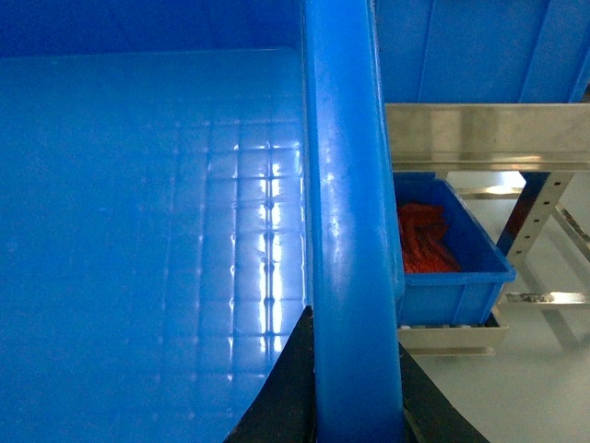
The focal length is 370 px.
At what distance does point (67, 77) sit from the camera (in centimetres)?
28.3

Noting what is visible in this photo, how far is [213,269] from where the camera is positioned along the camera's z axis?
0.770 feet

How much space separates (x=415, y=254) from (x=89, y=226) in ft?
3.349

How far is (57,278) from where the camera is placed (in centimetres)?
23.7

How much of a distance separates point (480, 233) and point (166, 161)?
99.4cm

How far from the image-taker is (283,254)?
9.14 inches

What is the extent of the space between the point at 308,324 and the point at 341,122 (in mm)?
45

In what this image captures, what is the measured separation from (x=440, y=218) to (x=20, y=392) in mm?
1241

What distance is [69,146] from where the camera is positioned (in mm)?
265

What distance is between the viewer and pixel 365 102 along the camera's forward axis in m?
0.084

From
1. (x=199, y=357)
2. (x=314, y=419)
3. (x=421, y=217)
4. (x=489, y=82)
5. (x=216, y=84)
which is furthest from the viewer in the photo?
(x=421, y=217)

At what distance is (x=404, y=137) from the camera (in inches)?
20.48

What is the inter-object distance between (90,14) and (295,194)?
0.642 ft

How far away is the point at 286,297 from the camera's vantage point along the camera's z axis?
0.731ft

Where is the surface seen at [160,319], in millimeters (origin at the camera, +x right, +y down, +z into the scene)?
(-86, 56, 227)

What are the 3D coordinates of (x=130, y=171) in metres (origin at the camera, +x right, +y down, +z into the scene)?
(-0.119, -0.040, 0.258)

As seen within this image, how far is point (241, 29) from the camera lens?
268 millimetres

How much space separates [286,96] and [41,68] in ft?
0.636

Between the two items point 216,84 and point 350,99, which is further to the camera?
point 216,84

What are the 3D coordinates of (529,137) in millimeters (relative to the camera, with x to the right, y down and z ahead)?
(330, -132, 529)

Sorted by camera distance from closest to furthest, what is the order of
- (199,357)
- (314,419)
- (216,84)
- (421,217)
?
(314,419), (199,357), (216,84), (421,217)

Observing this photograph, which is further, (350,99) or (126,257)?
(126,257)
